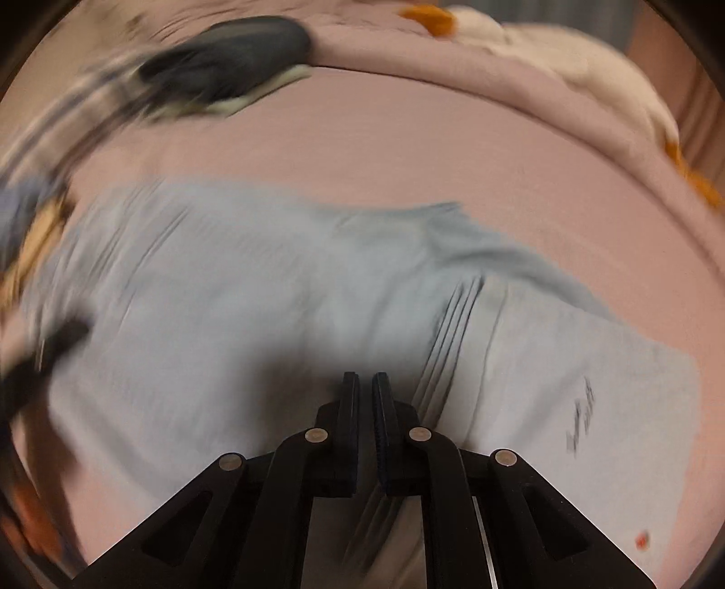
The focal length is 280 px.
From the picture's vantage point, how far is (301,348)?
11.8cm

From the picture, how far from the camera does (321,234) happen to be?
5.75 inches

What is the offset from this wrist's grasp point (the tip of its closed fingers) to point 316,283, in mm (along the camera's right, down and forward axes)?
(-23, -49, 3)

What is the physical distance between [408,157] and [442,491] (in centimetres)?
21.7

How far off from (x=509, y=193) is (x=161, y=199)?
0.28 meters

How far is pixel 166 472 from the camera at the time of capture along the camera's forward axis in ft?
0.28

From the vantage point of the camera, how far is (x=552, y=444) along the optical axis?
3.66 inches

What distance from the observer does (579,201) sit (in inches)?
7.54

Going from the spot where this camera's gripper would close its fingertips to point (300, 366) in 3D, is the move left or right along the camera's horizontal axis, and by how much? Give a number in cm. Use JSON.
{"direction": "left", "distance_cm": 2.7}

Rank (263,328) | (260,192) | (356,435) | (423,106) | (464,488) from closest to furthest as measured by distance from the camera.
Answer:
1. (464,488)
2. (356,435)
3. (263,328)
4. (260,192)
5. (423,106)

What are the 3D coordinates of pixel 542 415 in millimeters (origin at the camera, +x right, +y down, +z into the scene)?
(81, 47, 99)

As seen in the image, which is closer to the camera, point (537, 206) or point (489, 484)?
point (489, 484)

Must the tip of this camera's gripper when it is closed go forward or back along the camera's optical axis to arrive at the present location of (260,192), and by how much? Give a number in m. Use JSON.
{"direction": "forward", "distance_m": 0.036}

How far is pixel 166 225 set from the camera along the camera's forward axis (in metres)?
0.15

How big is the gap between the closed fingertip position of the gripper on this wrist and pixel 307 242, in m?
0.08

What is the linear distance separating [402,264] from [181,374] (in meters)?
0.12

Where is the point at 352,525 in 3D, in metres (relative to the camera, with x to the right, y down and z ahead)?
(-0.003, 0.081, 0.082)

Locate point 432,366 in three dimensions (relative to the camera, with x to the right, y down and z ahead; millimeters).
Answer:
(29, 23, 113)

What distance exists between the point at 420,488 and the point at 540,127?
1.442 ft

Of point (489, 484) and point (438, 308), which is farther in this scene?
point (438, 308)

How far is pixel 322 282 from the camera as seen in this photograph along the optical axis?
132 mm

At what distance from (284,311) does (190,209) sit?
0.369 feet

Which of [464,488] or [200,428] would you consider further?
[200,428]

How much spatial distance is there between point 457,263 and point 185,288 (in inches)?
5.79

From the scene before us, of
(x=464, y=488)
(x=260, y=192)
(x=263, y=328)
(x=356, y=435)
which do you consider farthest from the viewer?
(x=260, y=192)

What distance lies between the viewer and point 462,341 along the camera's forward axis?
0.12m

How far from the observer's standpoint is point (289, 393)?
10.8cm
